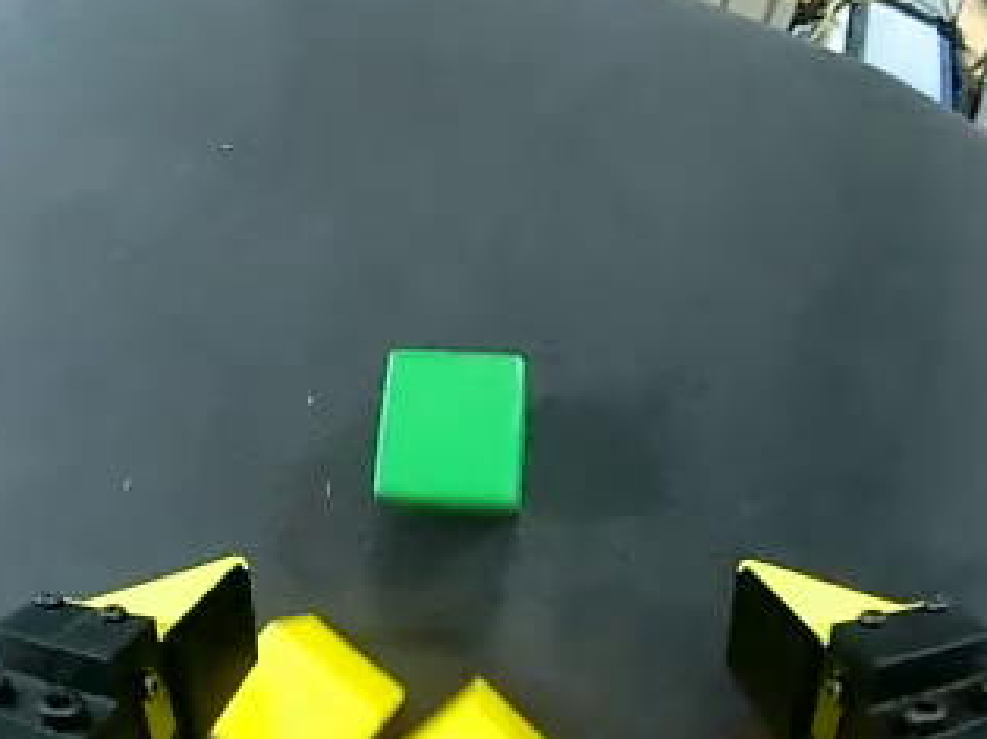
which way does the single yellow cube near <306, 705> need to move to get to the loose green cube near <457, 429>? left or right?
right
is the loose green cube near <457, 429> too wide for a gripper opening of 0.02 m? Reply YES or NO.
YES
To get the loose green cube near <457, 429> to the single yellow cube near <306, 705>, which way does it have to go in the frame: down or up?
down
